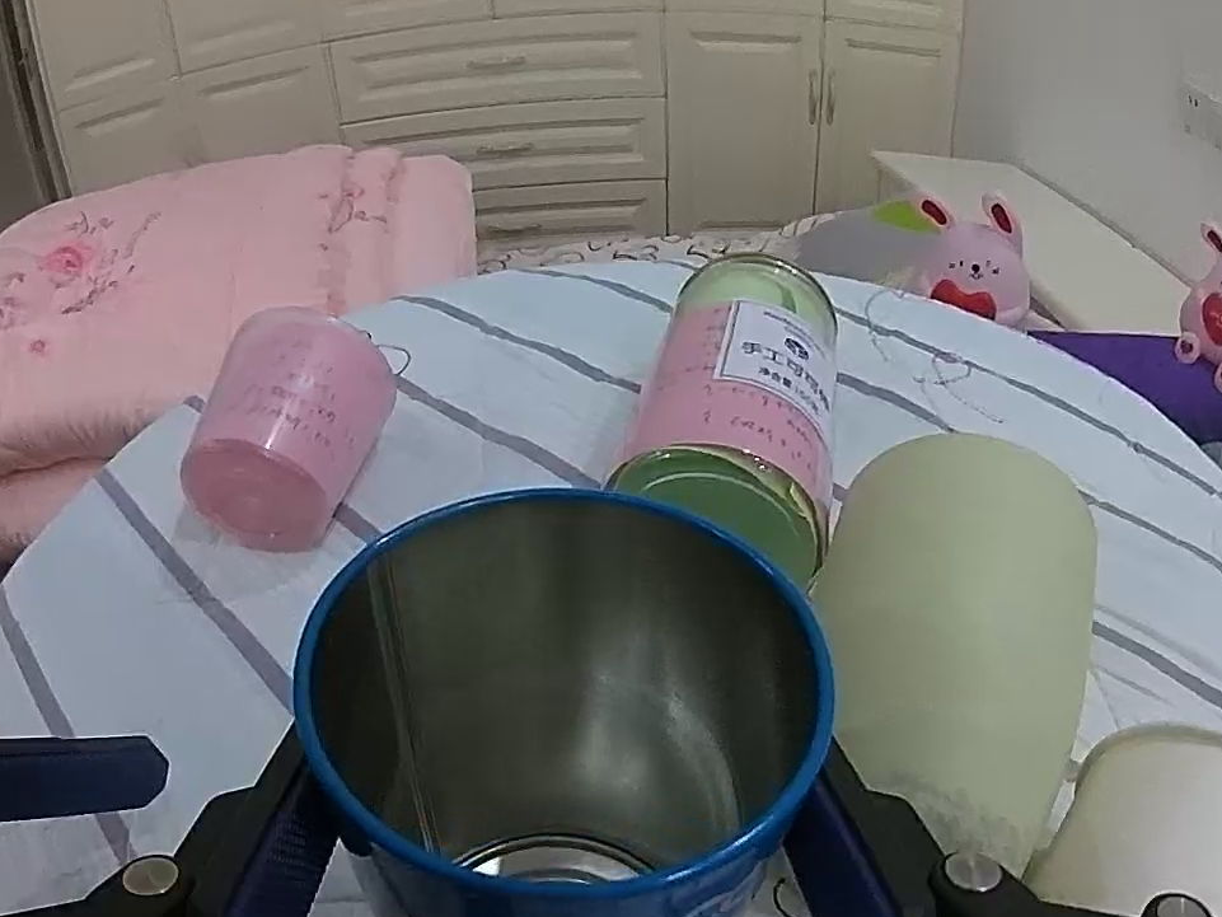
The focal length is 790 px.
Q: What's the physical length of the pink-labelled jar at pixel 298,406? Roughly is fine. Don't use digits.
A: Nine centimetres.
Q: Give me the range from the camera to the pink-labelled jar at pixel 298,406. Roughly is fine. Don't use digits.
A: Twenty-five centimetres.
